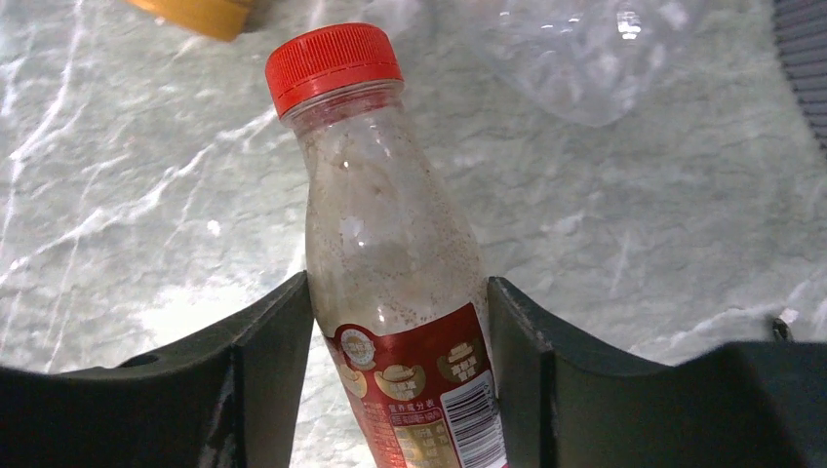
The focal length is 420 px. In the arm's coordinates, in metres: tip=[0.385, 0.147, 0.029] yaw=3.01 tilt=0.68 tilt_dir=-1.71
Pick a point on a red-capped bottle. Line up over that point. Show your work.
Red-capped bottle: at (394, 258)
Going straight down, the gripper lands at: (404, 285)
Error right in the image ≈ -0.002 m
Error up in the image ≈ 0.017 m
Image right, in the arm's axes = (cos(yaw), sin(yaw)) = (cos(3.01), sin(3.01)) = (-0.991, 0.131)
Image up, in the arm's axes = (-sin(yaw), cos(yaw)) = (-0.131, -0.991)
Move = error right × image right + error up × image up = -0.002 × (-0.991, 0.131) + 0.017 × (-0.131, -0.991) = (0.000, -0.017) m
New position = tip + move = (0.385, 0.147) + (0.000, -0.017) = (0.385, 0.130) m
Distance to move = √(0.000² + (-0.017)²) = 0.017 m
Lined up before moving (within 0.02 m)? 0.017 < 0.02, so yes
